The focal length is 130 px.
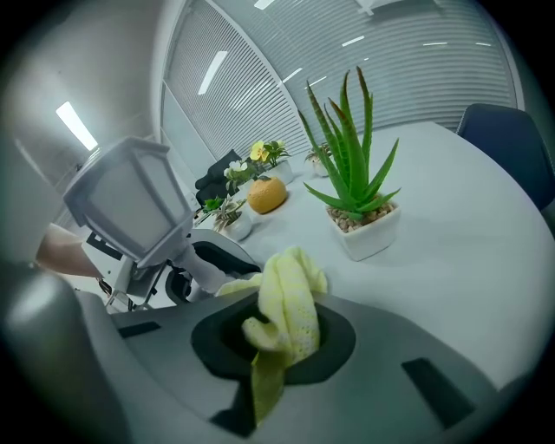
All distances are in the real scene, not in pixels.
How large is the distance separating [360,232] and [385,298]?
0.192 feet

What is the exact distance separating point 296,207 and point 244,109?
0.914 meters

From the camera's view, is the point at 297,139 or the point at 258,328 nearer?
the point at 258,328

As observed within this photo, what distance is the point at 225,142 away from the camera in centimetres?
108.2

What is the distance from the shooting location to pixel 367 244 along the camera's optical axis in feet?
0.299

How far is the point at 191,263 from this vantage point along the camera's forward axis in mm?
86

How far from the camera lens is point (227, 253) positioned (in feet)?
0.498

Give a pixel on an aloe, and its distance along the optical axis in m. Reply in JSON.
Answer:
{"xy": [355, 187], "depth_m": 0.073}

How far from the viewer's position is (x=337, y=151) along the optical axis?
68 mm

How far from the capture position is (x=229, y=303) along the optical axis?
6.7 cm

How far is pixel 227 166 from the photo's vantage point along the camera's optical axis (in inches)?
40.56

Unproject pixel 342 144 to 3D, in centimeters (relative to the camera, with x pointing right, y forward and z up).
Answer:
(3.9, 6.5, 4.4)

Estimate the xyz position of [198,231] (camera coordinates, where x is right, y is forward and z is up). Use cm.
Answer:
(-10.5, 16.2, -1.6)

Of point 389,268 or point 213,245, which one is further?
point 213,245

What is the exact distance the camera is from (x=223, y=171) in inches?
41.33

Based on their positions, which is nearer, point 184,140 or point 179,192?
point 179,192

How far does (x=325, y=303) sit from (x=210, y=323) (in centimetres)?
6.6

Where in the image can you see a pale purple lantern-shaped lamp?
(132, 200)

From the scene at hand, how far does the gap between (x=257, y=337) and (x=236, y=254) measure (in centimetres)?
10.1

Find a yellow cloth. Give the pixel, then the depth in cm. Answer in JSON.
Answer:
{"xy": [282, 316], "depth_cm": 6.9}
